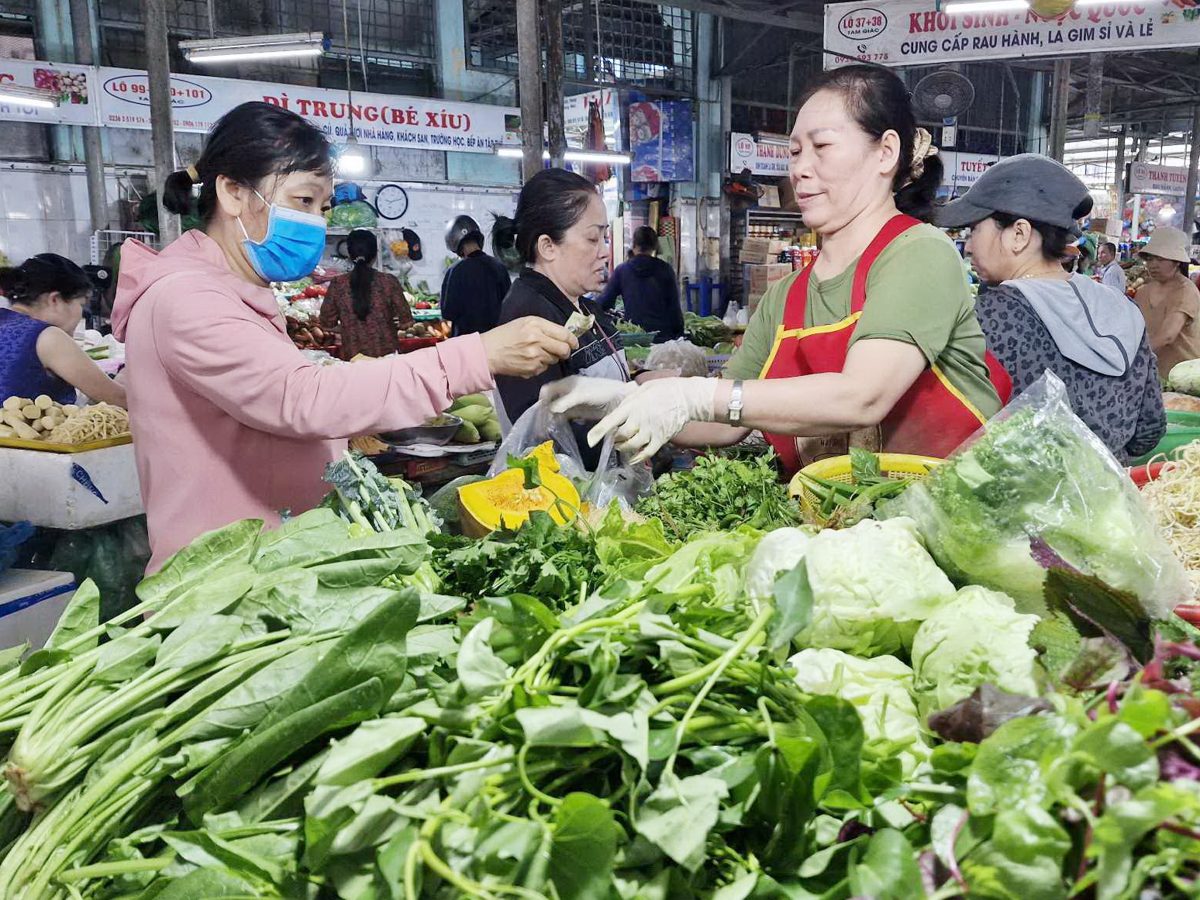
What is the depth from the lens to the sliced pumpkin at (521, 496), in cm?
226.2
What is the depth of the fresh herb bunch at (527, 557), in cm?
158.3
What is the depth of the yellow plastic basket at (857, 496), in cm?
202.7
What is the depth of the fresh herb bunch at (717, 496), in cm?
218.8
